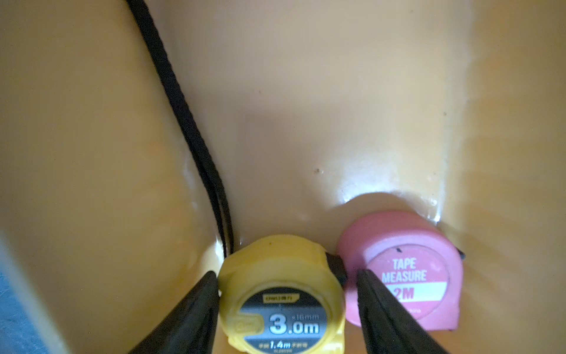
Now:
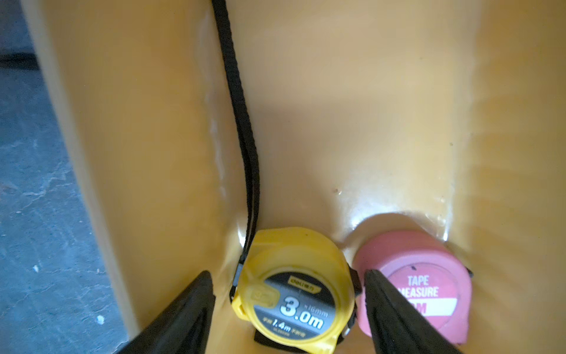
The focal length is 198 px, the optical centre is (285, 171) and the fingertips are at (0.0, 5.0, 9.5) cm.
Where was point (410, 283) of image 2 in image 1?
[395, 267]
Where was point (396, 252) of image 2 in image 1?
[381, 234]
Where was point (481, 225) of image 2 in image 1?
[475, 203]
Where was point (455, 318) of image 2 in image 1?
[445, 303]
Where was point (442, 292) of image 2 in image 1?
[431, 276]
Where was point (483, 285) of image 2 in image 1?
[476, 267]
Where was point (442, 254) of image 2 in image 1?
[430, 235]
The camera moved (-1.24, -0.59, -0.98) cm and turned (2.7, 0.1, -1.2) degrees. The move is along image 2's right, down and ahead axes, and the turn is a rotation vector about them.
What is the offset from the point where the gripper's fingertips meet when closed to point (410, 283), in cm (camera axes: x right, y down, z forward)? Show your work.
In image 1: (395, 267)
Lens distortion: small
With the camera's turn undone = (395, 267) rotated by (-2.7, -0.1, 1.2) degrees = (395, 281)
Shift in x = 395 - 410 = -15 px
Pixels from centre = 395 - 285 = 110 px
Depth = (focal length * move right - pixels from centre * move ahead) / shift = (198 * (-1.24) - 110 * (-0.98)) / (-15) = (-245.52 - (-107.8)) / (-15) = -137.72 / (-15) = 9.2 cm
Right of the camera ~ 5.8 cm
Down from the camera ~ 4.9 cm
Offset = (right, down, depth) - fingertips = (5.8, 4.9, 9.2) - (0.0, 5.0, 9.5) = (5.8, -0.1, -0.3) cm
Would the fingertips close on that exact spot? no
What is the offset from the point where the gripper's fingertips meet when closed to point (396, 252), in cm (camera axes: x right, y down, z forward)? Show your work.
In image 1: (381, 234)
Lens distortion: small
With the camera's turn undone = (381, 234) rotated by (-2.7, -0.1, 1.2) degrees = (381, 246)
Shift in x = 381 - 396 = -15 px
Pixels from centre = 381 - 285 = 96 px
Depth = (focal length * move right - pixels from centre * move ahead) / shift = (198 * (-1.24) - 96 * (-0.98)) / (-15) = (-245.52 - (-94.08)) / (-15) = -151.44 / (-15) = 10.1 cm
Right of the camera ~ 5.6 cm
Down from the camera ~ 3.9 cm
Offset = (right, down, depth) - fingertips = (5.6, 3.9, 10.1) - (0.0, 5.0, 9.5) = (5.6, -1.1, 0.6) cm
Would the fingertips close on that exact spot? no
